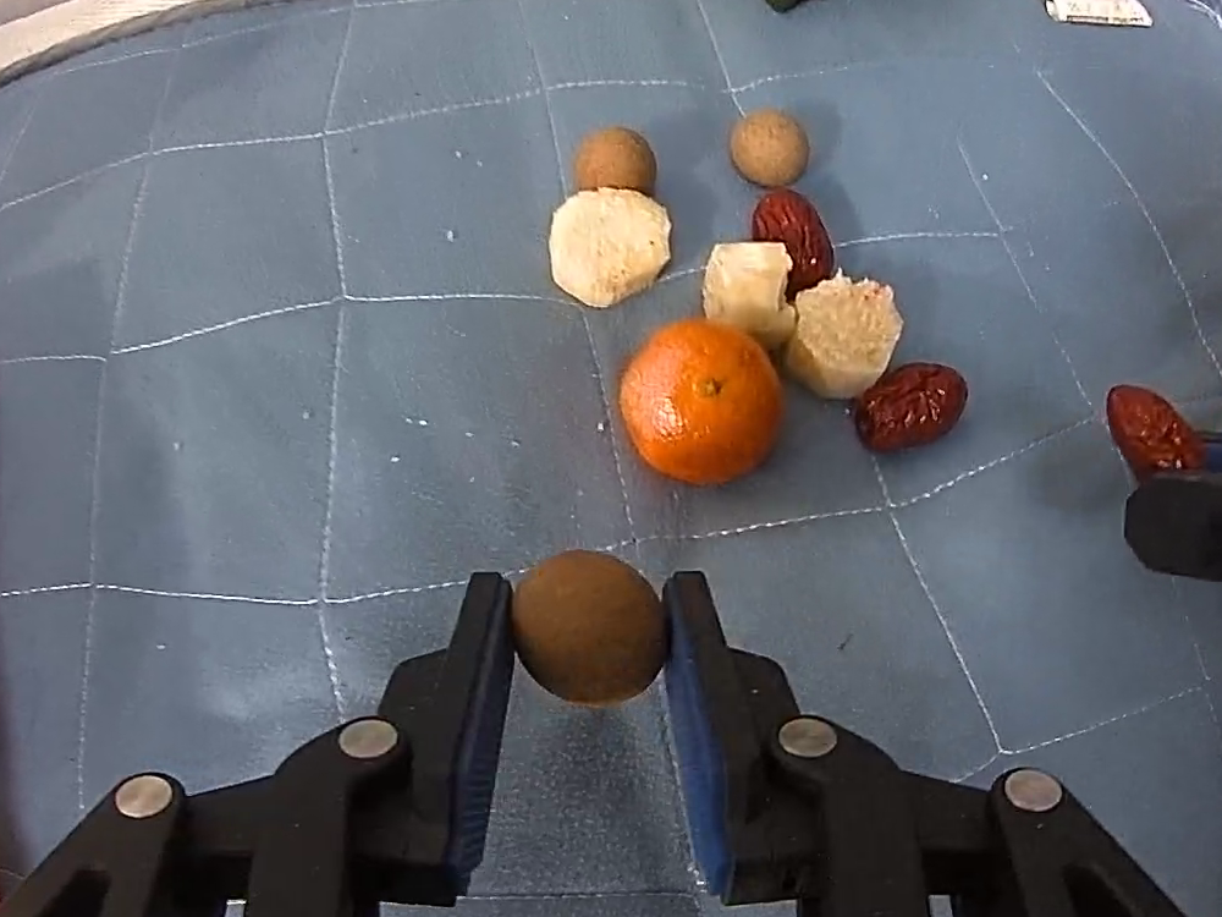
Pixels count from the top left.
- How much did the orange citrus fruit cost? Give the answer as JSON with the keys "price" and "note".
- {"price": null, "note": "The photo can't show what the fruit cost."}
- Does the width of the brown longan at [589, 627] exceed 2in?
- no
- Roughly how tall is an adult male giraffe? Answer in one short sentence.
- An adult male giraffe is roughly 5 to 5.5 metres tall.
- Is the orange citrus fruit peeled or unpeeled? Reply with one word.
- Unpeeled
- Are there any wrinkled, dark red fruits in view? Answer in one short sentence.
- Yes, there are wrinkled, dark red fruits in view.
